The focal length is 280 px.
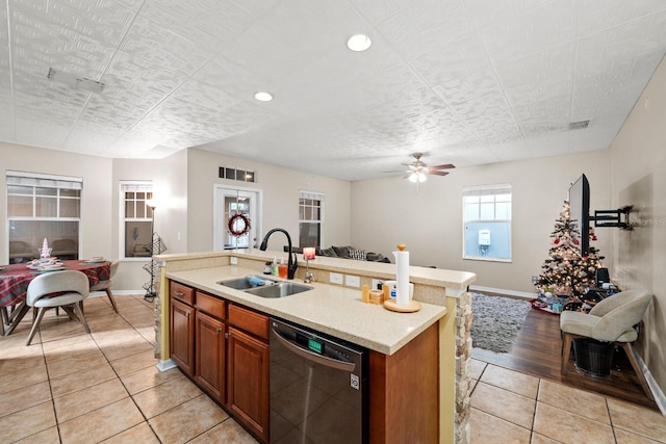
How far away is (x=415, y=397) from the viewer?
4.75ft

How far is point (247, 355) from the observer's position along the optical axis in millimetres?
1832

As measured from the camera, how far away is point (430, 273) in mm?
1862

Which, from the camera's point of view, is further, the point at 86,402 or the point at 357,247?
the point at 357,247

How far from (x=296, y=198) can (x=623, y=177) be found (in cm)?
551

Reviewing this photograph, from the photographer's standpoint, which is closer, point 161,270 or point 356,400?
point 356,400

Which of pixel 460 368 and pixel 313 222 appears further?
pixel 313 222

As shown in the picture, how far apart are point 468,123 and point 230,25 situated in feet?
9.54

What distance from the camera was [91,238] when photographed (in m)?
5.20

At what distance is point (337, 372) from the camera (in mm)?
1326

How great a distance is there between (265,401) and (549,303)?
510cm

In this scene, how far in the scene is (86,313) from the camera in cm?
433

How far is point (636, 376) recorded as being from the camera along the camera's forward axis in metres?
2.64

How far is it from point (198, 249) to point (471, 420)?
4.55 meters

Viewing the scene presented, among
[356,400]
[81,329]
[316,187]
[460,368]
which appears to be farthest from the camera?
[316,187]

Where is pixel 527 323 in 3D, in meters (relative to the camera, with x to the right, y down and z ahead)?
(2.73, 1.43, 3.99)

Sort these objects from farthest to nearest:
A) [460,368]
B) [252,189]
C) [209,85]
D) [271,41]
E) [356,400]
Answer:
[252,189] > [209,85] > [271,41] > [460,368] > [356,400]

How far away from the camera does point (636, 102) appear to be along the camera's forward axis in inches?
115

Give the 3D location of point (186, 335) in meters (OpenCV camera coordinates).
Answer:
(-1.26, 0.97, 2.44)

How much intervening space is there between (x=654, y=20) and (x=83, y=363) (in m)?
5.34

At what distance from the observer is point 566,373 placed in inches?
106

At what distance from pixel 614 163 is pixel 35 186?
9031 mm

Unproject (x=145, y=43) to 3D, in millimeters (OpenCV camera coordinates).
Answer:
(-1336, -1273, 2018)
